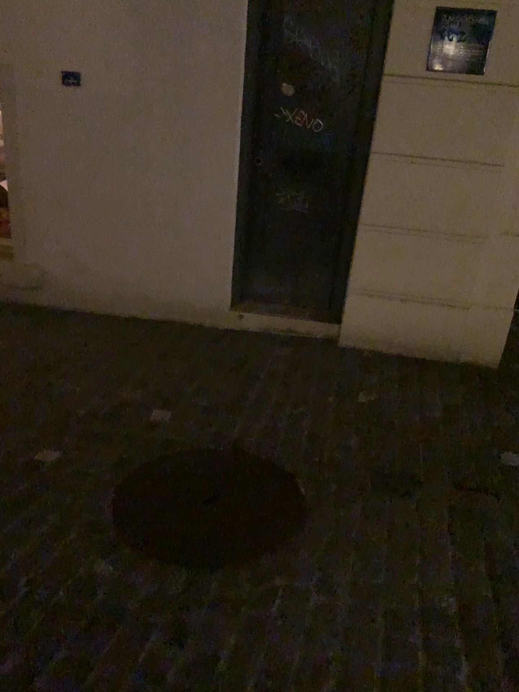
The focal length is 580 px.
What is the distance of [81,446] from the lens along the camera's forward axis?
2.40m

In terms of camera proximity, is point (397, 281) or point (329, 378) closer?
point (329, 378)

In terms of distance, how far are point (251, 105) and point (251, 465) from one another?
2088mm

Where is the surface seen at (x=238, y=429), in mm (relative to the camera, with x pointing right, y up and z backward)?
(-93, -411, -2596)

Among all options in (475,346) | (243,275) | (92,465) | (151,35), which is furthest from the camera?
(243,275)

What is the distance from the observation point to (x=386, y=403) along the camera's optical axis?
9.45 feet

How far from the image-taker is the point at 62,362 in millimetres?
3104

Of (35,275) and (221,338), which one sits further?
(35,275)

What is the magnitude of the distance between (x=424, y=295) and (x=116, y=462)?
195cm

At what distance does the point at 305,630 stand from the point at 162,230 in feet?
8.18

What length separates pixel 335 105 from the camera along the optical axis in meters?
3.26

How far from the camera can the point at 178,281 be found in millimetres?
3594

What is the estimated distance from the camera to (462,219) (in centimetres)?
309

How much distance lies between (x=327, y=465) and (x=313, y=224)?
169 centimetres

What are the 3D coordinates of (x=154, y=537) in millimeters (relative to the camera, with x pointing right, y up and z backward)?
(-346, -661, -1910)

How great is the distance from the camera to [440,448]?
2.55 meters

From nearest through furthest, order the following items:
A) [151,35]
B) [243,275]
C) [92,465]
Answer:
1. [92,465]
2. [151,35]
3. [243,275]

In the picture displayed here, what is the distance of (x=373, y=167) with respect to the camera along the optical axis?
10.1 ft

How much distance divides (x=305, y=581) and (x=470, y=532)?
679mm

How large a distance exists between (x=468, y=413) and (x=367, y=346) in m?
0.79

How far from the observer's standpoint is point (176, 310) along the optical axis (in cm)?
366

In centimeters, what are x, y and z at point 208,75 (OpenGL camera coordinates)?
(-27, 141, -310)
